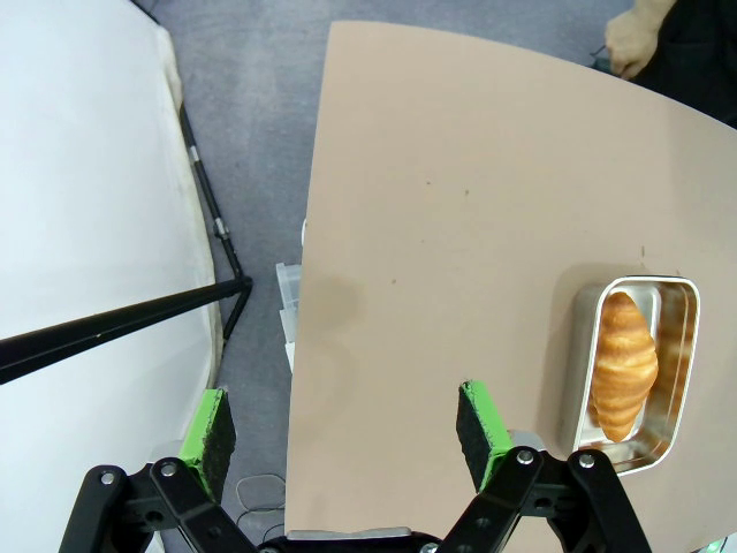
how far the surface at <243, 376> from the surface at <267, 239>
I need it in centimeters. 42.3 cm.
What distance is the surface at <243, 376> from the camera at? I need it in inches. 47.9 in.
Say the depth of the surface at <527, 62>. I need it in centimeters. 32.3 cm.
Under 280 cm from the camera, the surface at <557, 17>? Yes.
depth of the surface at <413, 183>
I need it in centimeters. 33.0 cm.
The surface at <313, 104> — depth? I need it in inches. 44.9 in.
